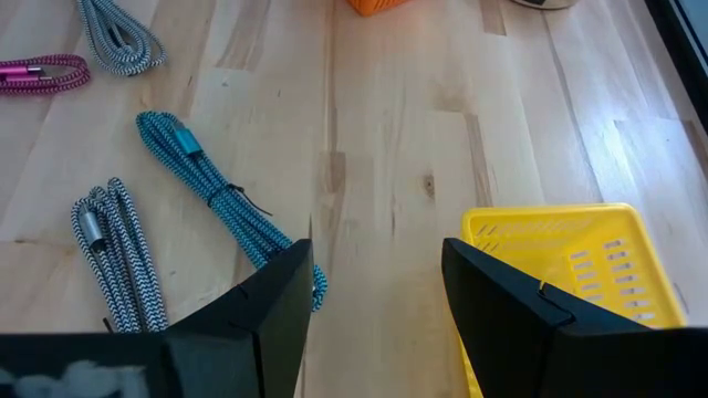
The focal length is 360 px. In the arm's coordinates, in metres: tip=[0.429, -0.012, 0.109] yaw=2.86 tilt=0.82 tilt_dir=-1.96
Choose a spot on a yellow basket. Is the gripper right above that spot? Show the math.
Yellow basket: at (564, 265)
Going straight down, the gripper lands at: (346, 316)
Gap right in the image: about 0.147 m
Gap up in the image: about 0.035 m
Image right, in the arm's axes = (cos(yaw), sin(yaw)) = (cos(2.86), sin(2.86)) = (-0.961, 0.278)
Image up, in the arm's axes = (-sin(yaw), cos(yaw)) = (-0.278, -0.961)
Move = gap right * image right + gap up * image up = 0.147 * (-0.961, 0.278) + 0.035 * (-0.278, -0.961) = (-0.151, 0.007) m
Goal = tip + move = (0.429, -0.012) + (-0.151, 0.007) = (0.278, -0.005) m
Length of the move = sqrt((-0.151)^2 + 0.007^2) = 0.151 m
Lined up (within 0.02 m)? 0.151 >= 0.02, so no
